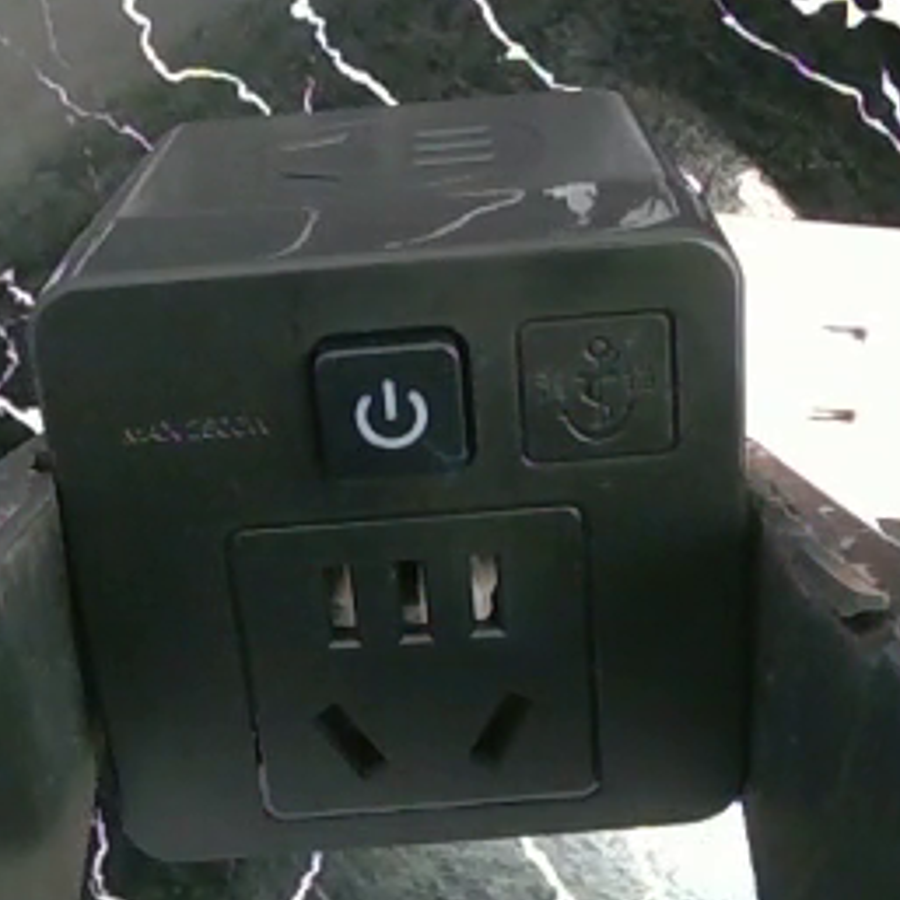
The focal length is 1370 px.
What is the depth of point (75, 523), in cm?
11.9
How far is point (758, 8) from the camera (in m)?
0.267
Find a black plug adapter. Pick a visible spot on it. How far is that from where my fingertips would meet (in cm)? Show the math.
Where the fingertips would meet: at (428, 474), depth ~ 14.9 cm
Black plug adapter: at (390, 372), depth ~ 11.3 cm
Ahead = object depth - fingertip depth = 11.3 - 14.9 = -3.6 cm
Right of the fingertips ~ -0.3 cm
Down from the fingertips ~ -1.3 cm
Total distance = sqrt(ahead**2 + right**2 + down**2) = sqrt((-3.6)**2 + (-0.3)**2 + (-1.3)**2) = 3.8 cm
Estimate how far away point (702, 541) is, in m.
0.118
